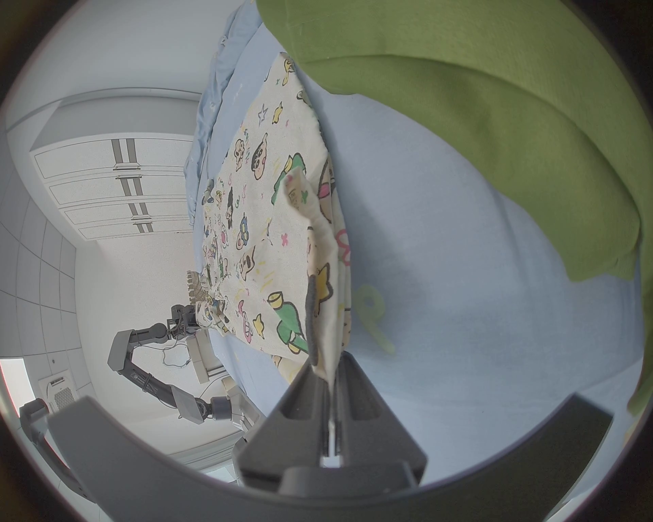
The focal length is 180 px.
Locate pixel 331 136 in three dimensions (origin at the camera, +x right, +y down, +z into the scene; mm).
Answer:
(4, -77, 95)

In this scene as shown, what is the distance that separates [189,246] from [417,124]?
2.892m

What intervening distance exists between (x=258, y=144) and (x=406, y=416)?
264 millimetres

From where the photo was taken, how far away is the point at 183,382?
2080mm

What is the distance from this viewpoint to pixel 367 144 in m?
0.080

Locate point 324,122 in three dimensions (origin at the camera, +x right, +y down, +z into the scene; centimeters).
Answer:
(-0.1, -9.3, 9.8)

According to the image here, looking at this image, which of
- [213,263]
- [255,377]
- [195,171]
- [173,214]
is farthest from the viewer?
[173,214]

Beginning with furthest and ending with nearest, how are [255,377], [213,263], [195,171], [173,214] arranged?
[173,214] > [195,171] > [213,263] > [255,377]

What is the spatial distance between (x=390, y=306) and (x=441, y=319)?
0.080 ft

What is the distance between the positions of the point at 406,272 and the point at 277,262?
0.082m

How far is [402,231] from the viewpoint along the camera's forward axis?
7.4cm

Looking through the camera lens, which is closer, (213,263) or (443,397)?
(443,397)

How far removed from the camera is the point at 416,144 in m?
0.062

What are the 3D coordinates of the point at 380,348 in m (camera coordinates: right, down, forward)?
(0.030, 0.047, 0.087)

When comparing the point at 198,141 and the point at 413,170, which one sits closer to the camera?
the point at 413,170

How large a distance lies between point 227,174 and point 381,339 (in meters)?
0.323

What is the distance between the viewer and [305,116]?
10.2cm

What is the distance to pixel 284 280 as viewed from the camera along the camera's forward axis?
0.111 meters

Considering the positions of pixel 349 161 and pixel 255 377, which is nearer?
pixel 349 161

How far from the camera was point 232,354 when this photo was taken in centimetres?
43.0

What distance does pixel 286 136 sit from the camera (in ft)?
0.400

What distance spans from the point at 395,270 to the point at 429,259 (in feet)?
0.053

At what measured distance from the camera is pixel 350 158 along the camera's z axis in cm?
8.8
